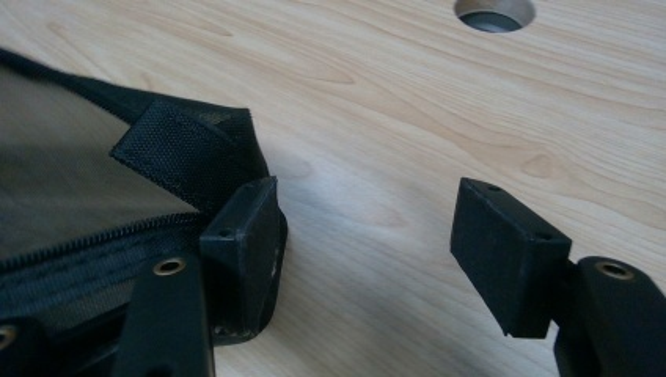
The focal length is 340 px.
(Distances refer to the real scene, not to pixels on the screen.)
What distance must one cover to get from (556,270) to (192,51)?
0.775 feet

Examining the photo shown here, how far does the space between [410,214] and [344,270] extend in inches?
1.51

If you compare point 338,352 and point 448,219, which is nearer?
point 338,352

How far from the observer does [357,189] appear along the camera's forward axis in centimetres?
15.9

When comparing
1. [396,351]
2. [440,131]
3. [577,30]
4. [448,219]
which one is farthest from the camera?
[577,30]

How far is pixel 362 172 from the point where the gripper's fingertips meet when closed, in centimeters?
5.3

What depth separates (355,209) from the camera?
0.153m

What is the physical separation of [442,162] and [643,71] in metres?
0.123

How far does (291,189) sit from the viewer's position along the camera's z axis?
0.162m

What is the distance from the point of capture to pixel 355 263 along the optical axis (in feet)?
0.462

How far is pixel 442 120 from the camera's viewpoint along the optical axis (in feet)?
0.575

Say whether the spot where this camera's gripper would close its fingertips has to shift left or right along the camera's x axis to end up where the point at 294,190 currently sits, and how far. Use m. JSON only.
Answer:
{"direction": "left", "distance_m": 0.027}

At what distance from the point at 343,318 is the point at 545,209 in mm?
97

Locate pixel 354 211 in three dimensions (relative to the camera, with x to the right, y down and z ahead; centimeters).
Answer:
(1.0, 1.0, 15.3)

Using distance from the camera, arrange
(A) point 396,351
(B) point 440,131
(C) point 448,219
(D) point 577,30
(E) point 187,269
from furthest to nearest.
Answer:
(D) point 577,30 → (B) point 440,131 → (C) point 448,219 → (A) point 396,351 → (E) point 187,269

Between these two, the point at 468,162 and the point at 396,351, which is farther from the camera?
the point at 468,162

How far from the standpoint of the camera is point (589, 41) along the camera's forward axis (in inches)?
7.66

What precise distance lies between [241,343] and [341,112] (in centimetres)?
12.1

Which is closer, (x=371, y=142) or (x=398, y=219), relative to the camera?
(x=398, y=219)

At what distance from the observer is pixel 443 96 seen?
184mm

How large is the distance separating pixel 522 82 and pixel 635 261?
0.334ft

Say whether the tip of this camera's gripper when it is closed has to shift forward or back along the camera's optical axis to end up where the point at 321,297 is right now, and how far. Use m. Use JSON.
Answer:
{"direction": "forward", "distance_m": 0.022}

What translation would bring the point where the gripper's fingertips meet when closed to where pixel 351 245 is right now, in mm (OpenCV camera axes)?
(-1, 18, 32)

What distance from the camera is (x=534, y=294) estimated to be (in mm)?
67

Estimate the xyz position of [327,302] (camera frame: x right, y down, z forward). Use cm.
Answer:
(-0.2, 4.5, 13.4)

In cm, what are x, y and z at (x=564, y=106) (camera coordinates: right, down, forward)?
(11.8, -4.2, 17.3)

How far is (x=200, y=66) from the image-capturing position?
21.7cm
